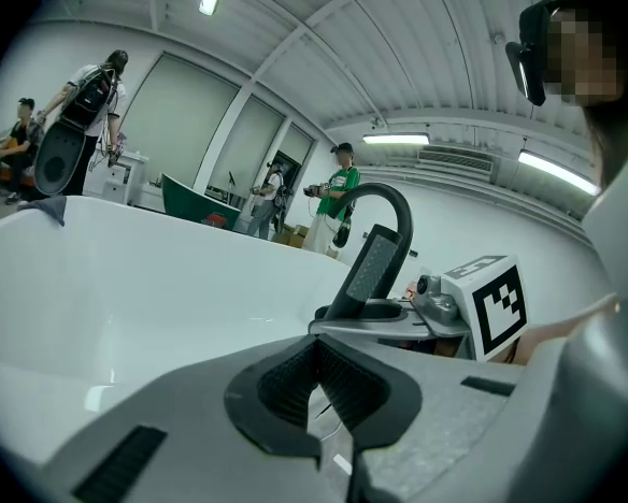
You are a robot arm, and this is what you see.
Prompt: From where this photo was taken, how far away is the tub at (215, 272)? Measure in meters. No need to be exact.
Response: 0.71 meters

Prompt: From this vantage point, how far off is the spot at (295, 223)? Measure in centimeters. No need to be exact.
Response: 368 centimeters

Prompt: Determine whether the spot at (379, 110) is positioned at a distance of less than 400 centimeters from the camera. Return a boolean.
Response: true

